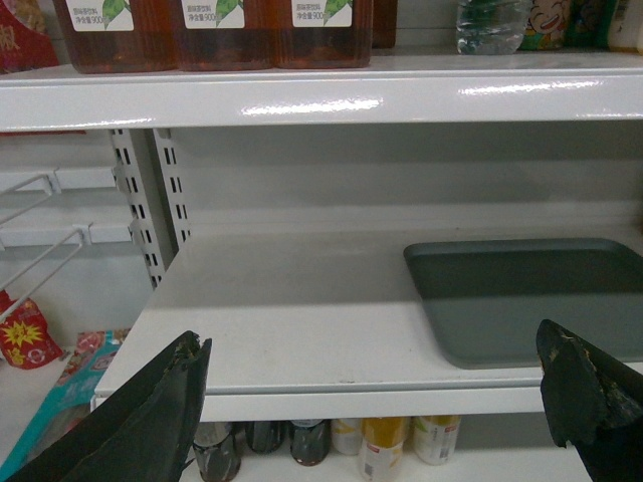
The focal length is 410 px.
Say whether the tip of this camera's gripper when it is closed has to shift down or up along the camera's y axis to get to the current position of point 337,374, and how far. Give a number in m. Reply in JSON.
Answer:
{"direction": "down", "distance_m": 0.109}

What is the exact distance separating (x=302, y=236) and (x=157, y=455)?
61.2 cm

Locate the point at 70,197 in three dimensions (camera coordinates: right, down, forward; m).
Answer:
(-0.417, -0.083, 0.646)

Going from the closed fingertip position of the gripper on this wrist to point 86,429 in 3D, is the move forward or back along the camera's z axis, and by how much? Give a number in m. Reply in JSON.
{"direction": "back", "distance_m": 0.032}

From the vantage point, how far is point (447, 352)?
434mm

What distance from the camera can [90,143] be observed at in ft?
2.00

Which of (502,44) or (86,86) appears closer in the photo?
(86,86)

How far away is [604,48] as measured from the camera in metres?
0.43

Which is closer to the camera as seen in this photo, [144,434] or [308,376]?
[144,434]

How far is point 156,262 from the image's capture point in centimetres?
73.0

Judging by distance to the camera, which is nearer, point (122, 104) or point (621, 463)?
point (621, 463)

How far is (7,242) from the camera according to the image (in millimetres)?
660

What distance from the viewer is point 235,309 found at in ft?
1.72

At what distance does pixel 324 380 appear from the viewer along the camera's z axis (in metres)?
0.42

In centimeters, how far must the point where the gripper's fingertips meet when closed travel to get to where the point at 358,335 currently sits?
38.2

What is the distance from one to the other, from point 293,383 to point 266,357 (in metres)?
0.05

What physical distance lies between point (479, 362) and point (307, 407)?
18.5 centimetres

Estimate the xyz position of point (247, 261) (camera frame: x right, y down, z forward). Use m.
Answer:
(-0.128, 0.020, 0.628)

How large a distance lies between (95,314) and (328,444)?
496 mm

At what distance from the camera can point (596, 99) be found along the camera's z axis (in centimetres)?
27.5

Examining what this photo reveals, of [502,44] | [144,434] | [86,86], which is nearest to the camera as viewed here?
[144,434]

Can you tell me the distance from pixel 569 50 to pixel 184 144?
52.2cm

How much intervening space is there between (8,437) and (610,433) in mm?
819

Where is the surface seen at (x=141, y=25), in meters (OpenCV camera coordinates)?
(-0.124, -0.147, 0.264)

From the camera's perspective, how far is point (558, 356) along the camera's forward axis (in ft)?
0.30

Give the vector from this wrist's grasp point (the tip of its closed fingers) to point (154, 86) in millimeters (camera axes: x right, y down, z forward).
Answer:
(-124, -129, 163)

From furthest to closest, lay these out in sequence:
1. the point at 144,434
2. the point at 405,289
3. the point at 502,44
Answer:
the point at 405,289 → the point at 502,44 → the point at 144,434
